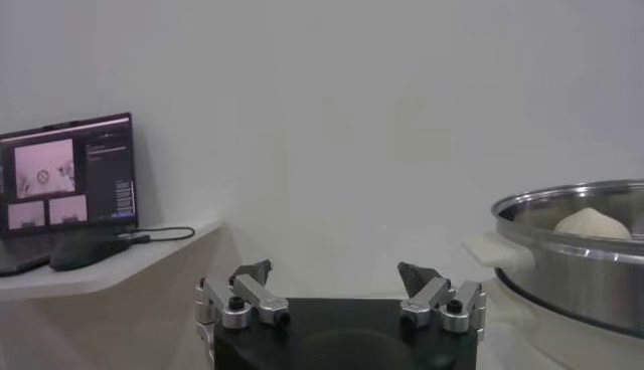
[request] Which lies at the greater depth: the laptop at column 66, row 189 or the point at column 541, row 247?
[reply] The laptop at column 66, row 189 is the farther one.
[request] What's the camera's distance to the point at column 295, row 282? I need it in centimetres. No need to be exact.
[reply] 72 cm, roughly.
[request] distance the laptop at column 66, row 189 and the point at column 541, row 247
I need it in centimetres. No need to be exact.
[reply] That's roughly 88 cm.
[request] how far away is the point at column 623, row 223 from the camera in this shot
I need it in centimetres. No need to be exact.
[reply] Around 42 cm.
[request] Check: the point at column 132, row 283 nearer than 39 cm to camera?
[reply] nope
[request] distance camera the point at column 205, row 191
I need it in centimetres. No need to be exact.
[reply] About 73 cm.
